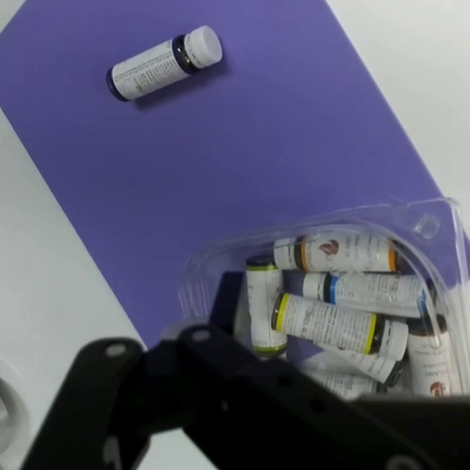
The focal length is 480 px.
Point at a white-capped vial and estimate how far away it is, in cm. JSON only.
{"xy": [175, 59], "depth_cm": 29.5}
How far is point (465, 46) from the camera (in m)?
0.258
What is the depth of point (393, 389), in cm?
30.4
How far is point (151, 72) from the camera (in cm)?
30.4
